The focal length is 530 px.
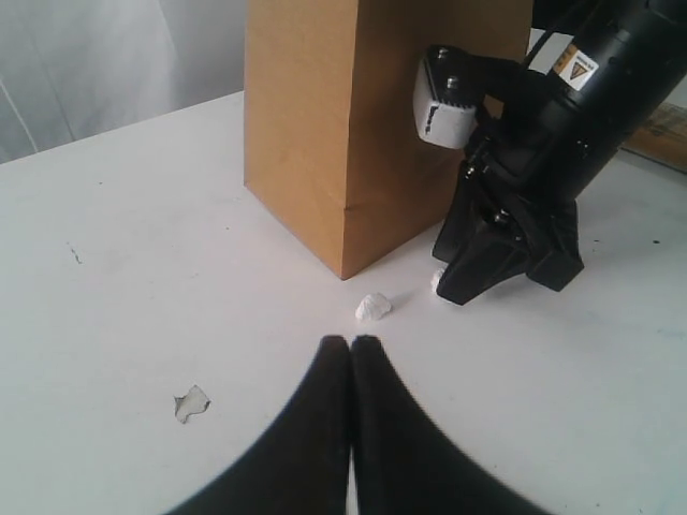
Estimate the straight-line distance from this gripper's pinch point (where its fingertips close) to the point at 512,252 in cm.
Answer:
21.8

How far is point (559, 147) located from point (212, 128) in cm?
51.0

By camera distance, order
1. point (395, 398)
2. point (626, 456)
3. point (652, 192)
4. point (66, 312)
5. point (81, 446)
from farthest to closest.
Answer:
point (652, 192)
point (66, 312)
point (81, 446)
point (626, 456)
point (395, 398)

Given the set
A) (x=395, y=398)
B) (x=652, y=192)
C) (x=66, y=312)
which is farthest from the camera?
(x=652, y=192)

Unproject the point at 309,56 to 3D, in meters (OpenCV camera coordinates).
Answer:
(-0.020, -0.114, 0.341)

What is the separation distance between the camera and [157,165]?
2.018 feet

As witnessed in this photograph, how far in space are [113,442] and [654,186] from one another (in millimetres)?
479

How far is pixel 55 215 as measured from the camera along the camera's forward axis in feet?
1.766

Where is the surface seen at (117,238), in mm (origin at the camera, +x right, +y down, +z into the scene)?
(-207, 5, 490)

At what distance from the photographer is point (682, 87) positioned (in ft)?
2.165

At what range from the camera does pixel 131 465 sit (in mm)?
293

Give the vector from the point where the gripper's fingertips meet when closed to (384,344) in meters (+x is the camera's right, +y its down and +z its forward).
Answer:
(0.027, 0.042, 0.230)

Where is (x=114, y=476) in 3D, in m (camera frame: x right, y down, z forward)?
(-0.123, 0.131, 0.288)

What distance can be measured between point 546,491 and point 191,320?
254 mm

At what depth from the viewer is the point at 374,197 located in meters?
0.382

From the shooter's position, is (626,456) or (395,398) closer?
(395,398)

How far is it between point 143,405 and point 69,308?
132 millimetres

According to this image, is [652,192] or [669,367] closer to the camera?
[669,367]

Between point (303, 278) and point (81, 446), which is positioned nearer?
point (81, 446)

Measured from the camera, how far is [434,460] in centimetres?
7.0

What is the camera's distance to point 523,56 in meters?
0.421

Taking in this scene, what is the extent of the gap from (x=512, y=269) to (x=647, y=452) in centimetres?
11.5

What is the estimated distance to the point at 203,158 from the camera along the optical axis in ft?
2.035

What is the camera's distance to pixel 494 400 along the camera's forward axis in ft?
1.001

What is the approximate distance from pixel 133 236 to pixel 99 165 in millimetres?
187

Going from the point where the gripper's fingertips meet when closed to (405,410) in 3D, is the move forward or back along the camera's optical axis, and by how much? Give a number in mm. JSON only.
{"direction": "back", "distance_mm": 35}

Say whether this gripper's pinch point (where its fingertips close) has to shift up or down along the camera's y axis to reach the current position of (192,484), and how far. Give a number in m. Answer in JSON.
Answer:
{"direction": "down", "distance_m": 0.100}
